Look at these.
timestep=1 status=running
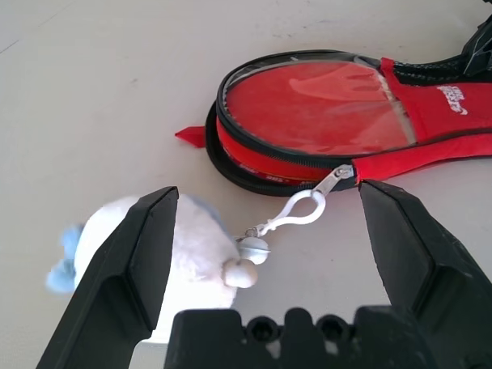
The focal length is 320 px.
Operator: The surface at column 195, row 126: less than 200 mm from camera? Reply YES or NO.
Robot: NO
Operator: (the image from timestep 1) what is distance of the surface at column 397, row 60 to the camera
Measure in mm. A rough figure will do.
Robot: ~367 mm
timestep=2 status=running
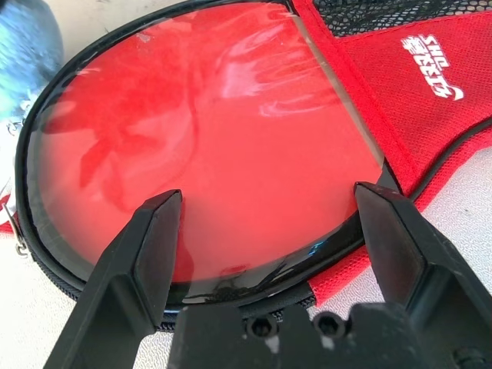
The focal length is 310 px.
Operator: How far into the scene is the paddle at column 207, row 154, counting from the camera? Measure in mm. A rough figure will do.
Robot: ~153 mm
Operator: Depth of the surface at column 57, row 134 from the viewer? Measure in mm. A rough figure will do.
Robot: ~166 mm
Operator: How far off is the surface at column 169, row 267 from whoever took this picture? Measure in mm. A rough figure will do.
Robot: ~109 mm
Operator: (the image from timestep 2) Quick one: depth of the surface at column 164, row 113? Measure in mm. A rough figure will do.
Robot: ~167 mm
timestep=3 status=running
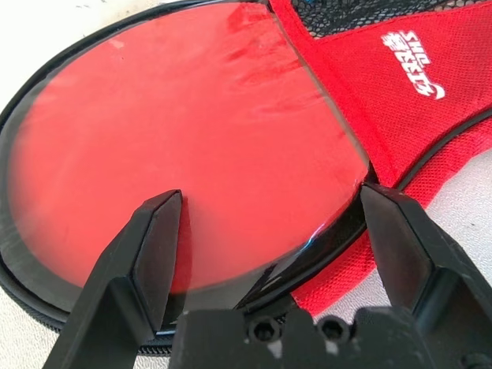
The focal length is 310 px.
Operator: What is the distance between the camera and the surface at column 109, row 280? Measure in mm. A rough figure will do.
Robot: ~77 mm
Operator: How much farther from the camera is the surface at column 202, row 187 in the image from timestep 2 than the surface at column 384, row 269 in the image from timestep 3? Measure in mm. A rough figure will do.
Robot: 42 mm
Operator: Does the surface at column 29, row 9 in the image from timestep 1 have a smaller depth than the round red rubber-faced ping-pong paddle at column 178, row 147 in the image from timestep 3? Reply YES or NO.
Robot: NO
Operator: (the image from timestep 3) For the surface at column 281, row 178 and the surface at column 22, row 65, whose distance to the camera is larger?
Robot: the surface at column 22, row 65
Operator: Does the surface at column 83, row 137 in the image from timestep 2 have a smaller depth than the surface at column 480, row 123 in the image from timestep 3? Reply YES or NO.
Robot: NO
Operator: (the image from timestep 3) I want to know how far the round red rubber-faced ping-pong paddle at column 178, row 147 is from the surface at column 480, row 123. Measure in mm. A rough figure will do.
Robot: ~137 mm
